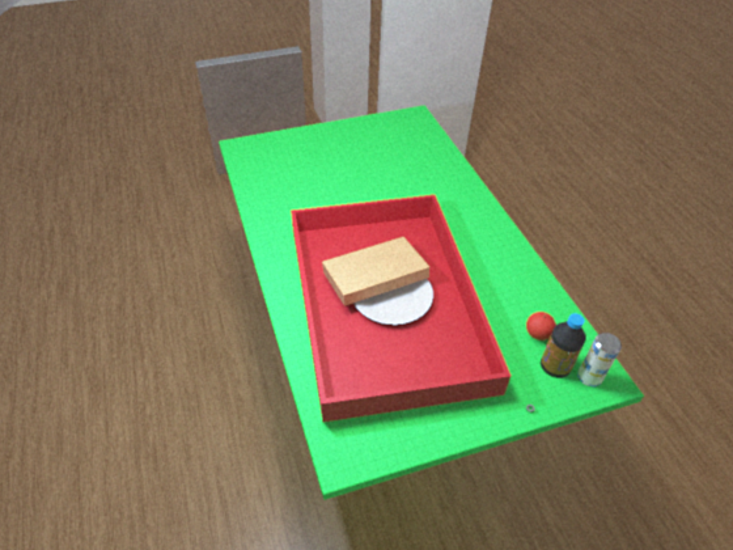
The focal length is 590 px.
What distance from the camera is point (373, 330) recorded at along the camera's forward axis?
140.4cm

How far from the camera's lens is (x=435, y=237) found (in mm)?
1628

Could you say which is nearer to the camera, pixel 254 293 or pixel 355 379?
pixel 355 379

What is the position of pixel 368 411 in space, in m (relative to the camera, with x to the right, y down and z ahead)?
(0.004, 0.288, 1.242)

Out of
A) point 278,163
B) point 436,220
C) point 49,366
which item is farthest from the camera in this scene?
point 49,366

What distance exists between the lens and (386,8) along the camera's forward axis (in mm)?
2327

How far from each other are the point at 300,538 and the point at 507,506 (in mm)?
687

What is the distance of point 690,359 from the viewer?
2394 millimetres

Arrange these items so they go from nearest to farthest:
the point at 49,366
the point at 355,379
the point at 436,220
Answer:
the point at 355,379 → the point at 436,220 → the point at 49,366

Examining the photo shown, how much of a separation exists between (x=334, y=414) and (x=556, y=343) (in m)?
0.492

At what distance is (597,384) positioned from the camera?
130.7 centimetres

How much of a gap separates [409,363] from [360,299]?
0.637 ft

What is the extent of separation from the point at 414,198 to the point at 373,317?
0.399 meters

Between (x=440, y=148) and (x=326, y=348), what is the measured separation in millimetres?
866

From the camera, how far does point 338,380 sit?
1.307 meters

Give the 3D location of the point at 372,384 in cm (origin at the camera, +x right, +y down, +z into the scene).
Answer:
(1.3, 24.1, 130.2)

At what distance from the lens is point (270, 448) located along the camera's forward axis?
2.078m

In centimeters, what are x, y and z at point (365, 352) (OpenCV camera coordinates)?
(-0.2, 17.9, 135.9)

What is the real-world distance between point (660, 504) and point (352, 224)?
1.396 meters

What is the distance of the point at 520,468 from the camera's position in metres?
2.058

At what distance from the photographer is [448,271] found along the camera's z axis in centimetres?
154.2

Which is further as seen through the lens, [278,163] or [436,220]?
[278,163]

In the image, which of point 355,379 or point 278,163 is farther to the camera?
point 278,163
